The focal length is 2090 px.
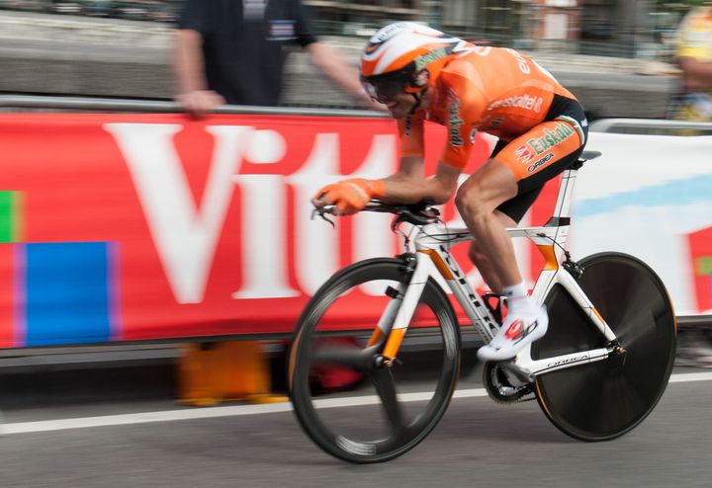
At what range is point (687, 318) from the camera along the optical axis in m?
12.2

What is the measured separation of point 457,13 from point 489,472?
58.6 feet

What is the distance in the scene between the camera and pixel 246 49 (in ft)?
35.4

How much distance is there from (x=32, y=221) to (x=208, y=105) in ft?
3.55

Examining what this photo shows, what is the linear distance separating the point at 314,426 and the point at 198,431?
127cm

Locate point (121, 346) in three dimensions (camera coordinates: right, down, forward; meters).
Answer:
(-1.12, 0.49, 9.98)

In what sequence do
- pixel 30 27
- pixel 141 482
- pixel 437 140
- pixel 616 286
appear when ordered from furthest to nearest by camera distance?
pixel 30 27 → pixel 437 140 → pixel 616 286 → pixel 141 482

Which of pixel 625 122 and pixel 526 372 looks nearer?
pixel 526 372

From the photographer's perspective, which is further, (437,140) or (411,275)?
(437,140)

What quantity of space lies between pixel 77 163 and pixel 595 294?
252 cm

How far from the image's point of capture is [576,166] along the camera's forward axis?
8.87 m

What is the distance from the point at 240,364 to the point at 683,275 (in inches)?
128

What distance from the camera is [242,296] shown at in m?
10.3

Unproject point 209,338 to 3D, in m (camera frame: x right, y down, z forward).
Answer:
(-0.71, 0.46, 10.10)

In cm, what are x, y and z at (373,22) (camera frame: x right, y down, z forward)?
(20, -255, 2397)

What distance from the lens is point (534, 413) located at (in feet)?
32.6

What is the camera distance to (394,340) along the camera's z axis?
8.16 meters

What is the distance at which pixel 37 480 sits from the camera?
7793 millimetres

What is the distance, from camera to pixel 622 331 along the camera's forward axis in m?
9.28

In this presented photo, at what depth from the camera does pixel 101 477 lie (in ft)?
26.0

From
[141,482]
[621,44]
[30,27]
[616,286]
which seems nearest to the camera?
[141,482]

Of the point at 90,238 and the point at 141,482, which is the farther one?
the point at 90,238

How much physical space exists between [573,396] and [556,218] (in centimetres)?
78
